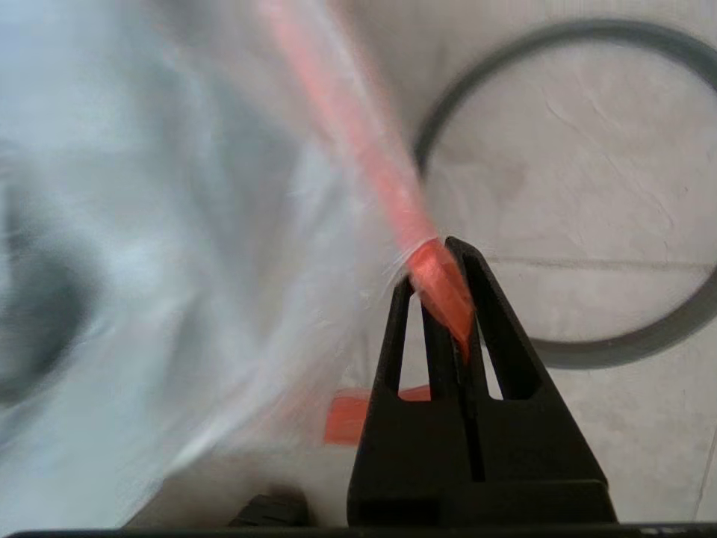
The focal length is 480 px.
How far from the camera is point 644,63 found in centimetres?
29.3

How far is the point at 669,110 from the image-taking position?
29.9 centimetres

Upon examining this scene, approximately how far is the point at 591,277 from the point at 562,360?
0.075m

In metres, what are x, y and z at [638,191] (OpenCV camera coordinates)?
(0.198, -0.055, 0.324)

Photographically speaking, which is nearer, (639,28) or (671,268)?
(639,28)

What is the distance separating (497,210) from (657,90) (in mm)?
131

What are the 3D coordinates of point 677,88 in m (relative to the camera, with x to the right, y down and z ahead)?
(0.206, -0.117, 0.293)

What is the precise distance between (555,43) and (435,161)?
0.366 ft

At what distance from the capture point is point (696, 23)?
277 mm

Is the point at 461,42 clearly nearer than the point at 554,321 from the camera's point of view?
Yes

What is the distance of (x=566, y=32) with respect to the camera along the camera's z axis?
298 millimetres

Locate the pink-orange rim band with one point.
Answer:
(435, 276)

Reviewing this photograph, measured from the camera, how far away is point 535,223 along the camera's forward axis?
35.4 centimetres

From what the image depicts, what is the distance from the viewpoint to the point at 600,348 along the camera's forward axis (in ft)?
1.232

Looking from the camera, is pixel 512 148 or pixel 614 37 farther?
pixel 512 148

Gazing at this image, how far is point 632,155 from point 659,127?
0.077 ft

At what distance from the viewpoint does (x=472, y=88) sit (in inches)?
12.95

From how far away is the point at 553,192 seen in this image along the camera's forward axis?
0.341 meters
